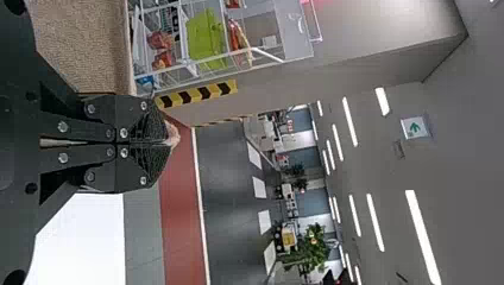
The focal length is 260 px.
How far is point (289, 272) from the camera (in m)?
8.687
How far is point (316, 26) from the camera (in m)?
2.140
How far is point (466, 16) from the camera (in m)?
2.006
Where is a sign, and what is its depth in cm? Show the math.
Position in the image: (415, 130)
Opposite edges: (403, 130), (425, 125)
Apparent size = √((425 - 403)² + (130 - 125)²) = 23 px
Physical size ≈ 23.9 cm
Distance = focal length · physical size / apparent size = 260 · 23.9 / 23 = 270.2 cm
